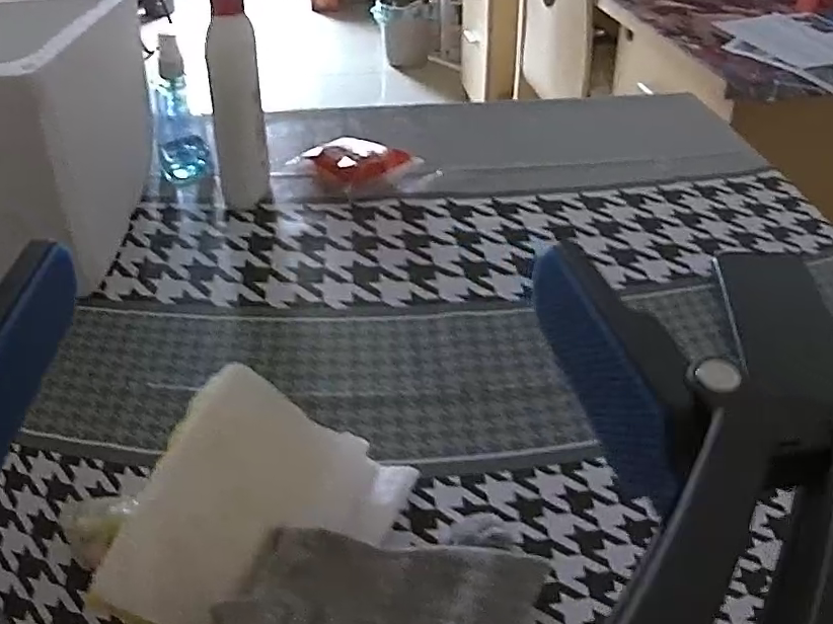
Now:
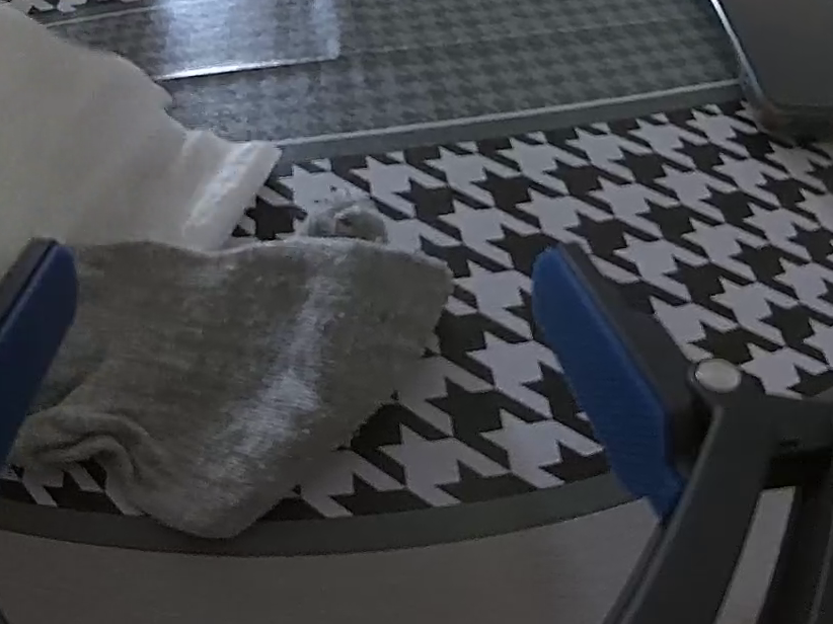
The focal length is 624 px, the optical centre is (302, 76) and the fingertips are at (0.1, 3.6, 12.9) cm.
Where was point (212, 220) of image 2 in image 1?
[379, 518]
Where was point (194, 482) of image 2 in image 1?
out of view
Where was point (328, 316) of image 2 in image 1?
[481, 594]
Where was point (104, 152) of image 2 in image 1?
[321, 482]
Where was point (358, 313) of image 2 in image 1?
[499, 591]
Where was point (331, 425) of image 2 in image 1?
out of view
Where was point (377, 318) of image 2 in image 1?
[510, 593]
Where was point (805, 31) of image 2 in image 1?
[803, 364]
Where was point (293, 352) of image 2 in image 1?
[454, 612]
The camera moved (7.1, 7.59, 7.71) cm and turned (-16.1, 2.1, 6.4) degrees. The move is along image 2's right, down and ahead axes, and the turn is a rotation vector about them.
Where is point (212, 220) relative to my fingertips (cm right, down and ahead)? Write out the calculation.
Match in image 1: (379, 518)
Lens distortion: too large to triangulate
Depth by eye ≈ 18.2 cm
Right of the camera = (x - centre x) × depth / focal length = (212 - 302) × 18.2 / 624 = -2.6 cm
Down from the camera = (y - centre y) × depth / focal length = (220 - 76) × 18.2 / 624 = 4.2 cm
From the fingertips = (right, down, depth) - fingertips = (-2.6, 4.2, 18.2) - (0.1, 3.6, 12.9) = (-2.7, 0.6, 5.3) cm
Between the fingers? no
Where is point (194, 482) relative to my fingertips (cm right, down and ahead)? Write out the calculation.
Match in image 1: out of view, so can't triangulate
Depth by eye ≈ 11.9 cm
Right of the camera ≈ -2.5 cm
Down from the camera ≈ 9.3 cm
From the fingertips = (right, down, depth) - fingertips = (-2.5, 9.3, 11.9) - (0.1, 3.6, 12.9) = (-2.6, 5.7, -1.0) cm
Between the fingers? no
